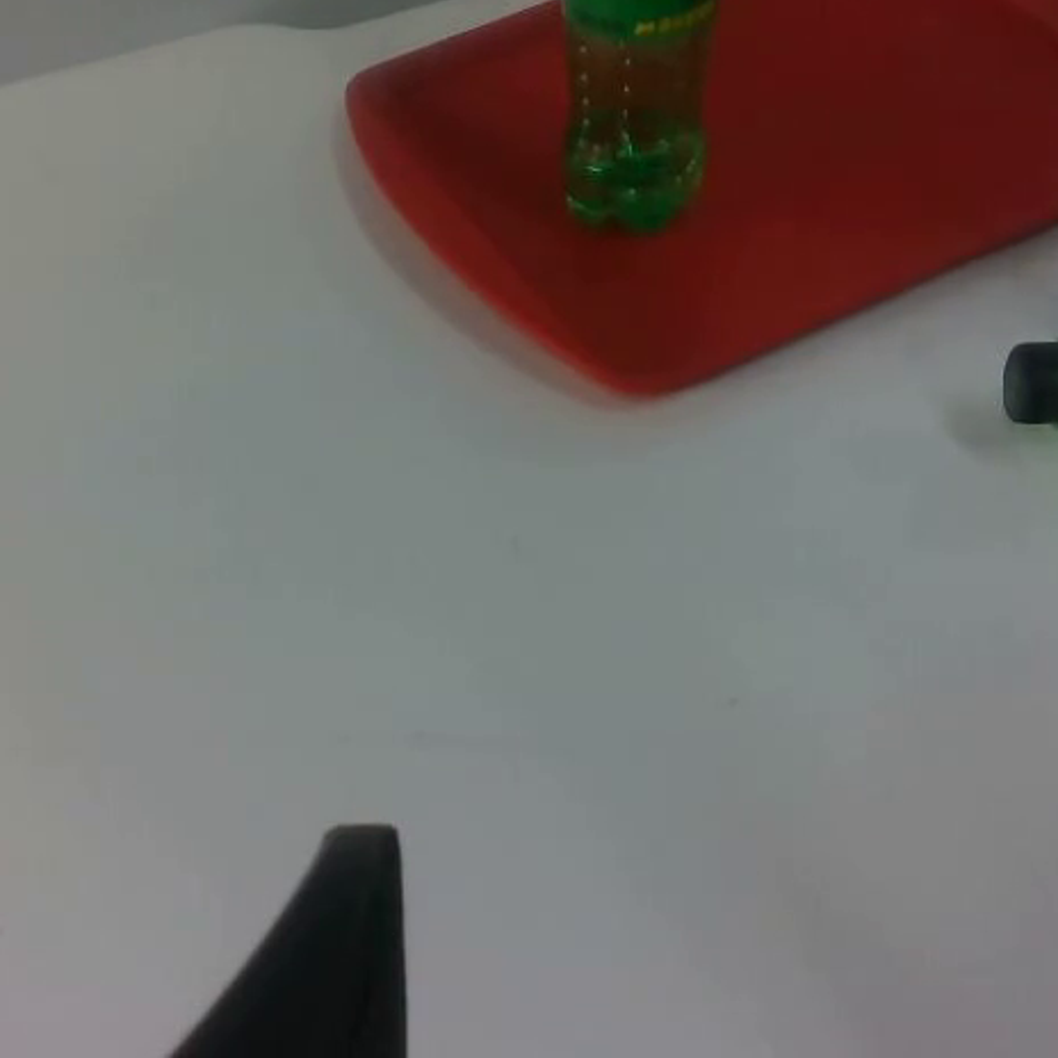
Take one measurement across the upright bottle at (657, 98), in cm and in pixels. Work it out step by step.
Physical size ≈ 5.3 cm
Endpoints: (573, 98), (703, 98)
Apparent size = 703 − 573 = 130 px
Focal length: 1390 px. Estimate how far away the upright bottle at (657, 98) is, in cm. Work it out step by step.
Distance = focal length × physical size ÷ apparent size = 1390 × 5.3 ÷ 130 = 56.7 cm
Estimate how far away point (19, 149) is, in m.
0.681
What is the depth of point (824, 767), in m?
0.444
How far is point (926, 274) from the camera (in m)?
0.584
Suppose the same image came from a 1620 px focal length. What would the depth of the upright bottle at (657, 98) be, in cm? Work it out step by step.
Distance = focal length × physical size ÷ apparent size = 1620 × 5.3 ÷ 130 = 66.0 cm
